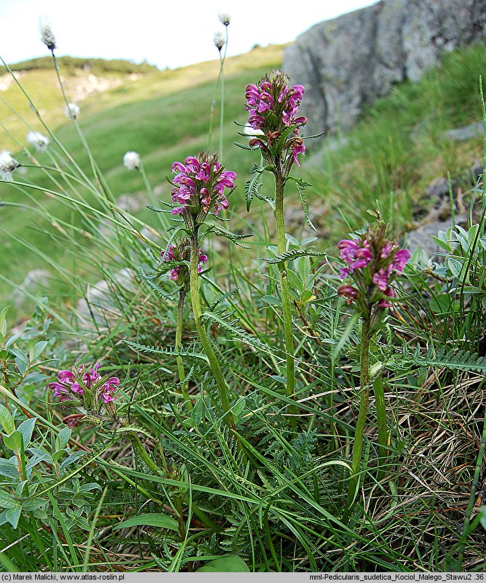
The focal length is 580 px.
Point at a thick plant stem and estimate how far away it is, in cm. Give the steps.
Pixel: (285, 286)
Endpoints: (277, 167), (293, 425)
Size in pixels = √((293 - 277)² + (425 - 167)²) = 258 px
True size ≈ 11.6 cm
Distance = focal length × true size / size in pixels = 580 × 11.6 / 258 = 26.1 cm
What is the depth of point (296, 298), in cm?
29.6
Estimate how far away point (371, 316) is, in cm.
22.1
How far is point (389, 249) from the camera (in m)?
0.212
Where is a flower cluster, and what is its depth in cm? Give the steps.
Pixel: (276, 115)
Endpoints: (267, 75), (290, 164)
Size in pixels = √((290 - 267)² + (164 - 75)²) = 92 px
True size ≈ 4.0 cm
Distance = focal length × true size / size in pixels = 580 × 4.0 / 92 = 25.2 cm
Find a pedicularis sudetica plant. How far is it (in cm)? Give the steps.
Pixel: (278, 160)
Endpoints: (273, 71), (294, 421)
Size in pixels = √((294 - 273)² + (421 - 71)²) = 351 px
True size ≈ 15.2 cm
Distance = focal length × true size / size in pixels = 580 × 15.2 / 351 = 25.1 cm
